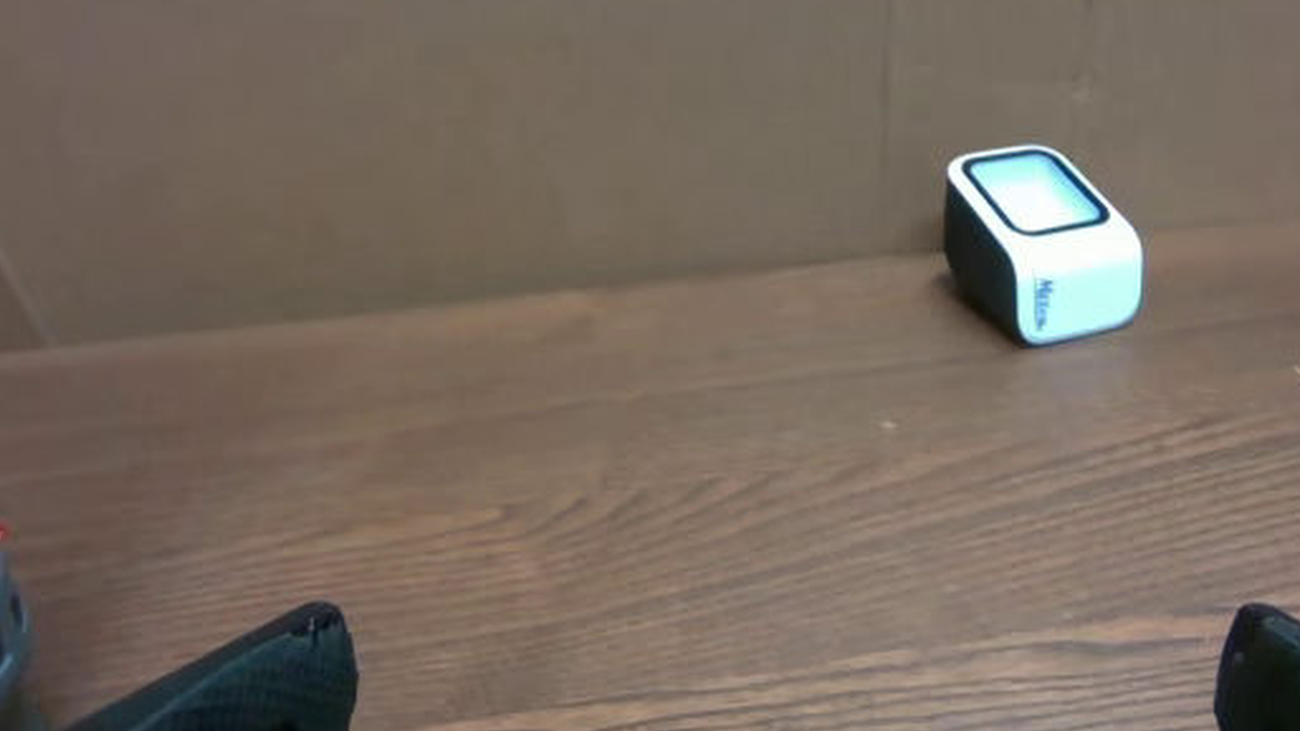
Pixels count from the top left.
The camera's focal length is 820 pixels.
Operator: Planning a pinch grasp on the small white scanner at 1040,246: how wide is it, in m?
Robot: 0.112 metres.
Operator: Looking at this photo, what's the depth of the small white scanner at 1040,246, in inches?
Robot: 19.1 inches.
